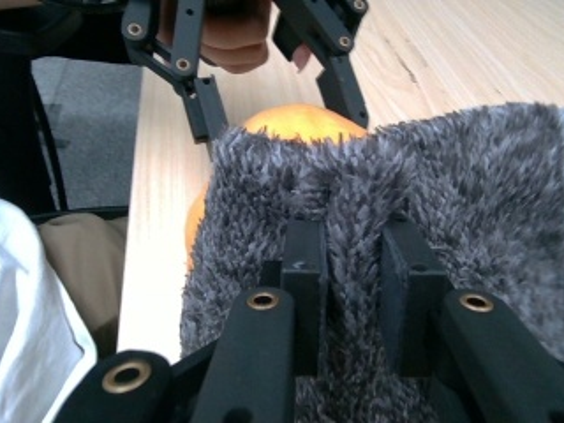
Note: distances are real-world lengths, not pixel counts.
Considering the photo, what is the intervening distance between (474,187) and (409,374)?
48 mm

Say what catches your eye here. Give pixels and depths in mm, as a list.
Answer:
- ball [302,122]: 130 mm
- grey fuzzy cloth [427,185]: 92 mm

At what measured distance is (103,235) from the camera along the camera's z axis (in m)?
0.348

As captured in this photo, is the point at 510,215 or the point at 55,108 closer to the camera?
the point at 510,215

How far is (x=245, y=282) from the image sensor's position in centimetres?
9.4

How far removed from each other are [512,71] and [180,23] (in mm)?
382

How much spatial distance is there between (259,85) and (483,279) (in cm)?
31.0

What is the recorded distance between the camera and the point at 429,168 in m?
0.092

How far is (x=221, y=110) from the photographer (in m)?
0.161

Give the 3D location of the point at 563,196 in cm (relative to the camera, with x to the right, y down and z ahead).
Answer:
(7.3, -0.4, 9.3)

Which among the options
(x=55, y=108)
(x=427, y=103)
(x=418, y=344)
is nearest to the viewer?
(x=418, y=344)

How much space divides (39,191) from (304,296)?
1.729 feet

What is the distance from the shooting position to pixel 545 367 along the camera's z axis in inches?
2.00

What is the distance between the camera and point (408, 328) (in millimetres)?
74

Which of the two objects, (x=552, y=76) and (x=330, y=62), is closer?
(x=330, y=62)

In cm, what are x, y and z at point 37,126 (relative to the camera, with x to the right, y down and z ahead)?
(-27.3, -9.6, 44.6)

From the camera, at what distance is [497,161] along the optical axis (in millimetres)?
92

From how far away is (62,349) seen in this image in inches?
10.93
